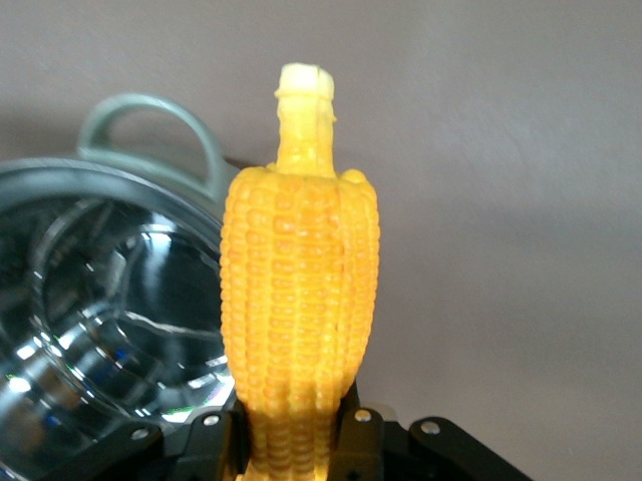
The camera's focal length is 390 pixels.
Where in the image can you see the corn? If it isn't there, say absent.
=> (301, 301)
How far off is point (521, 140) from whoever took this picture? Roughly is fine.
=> Approximately 293 mm
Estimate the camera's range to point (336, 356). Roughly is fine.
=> Approximately 114 mm
